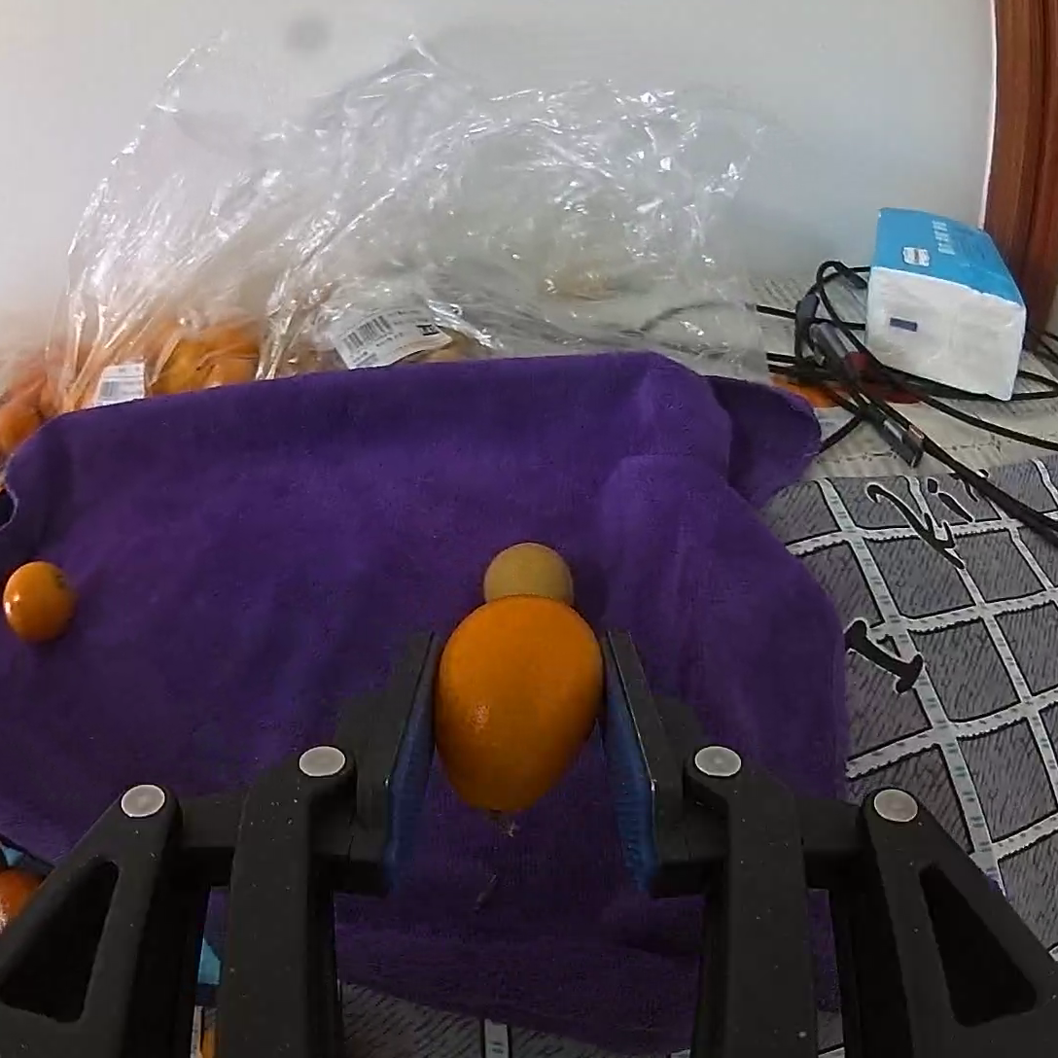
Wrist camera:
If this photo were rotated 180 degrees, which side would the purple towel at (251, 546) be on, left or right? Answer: right
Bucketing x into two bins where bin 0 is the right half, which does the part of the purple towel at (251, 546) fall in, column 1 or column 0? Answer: column 1
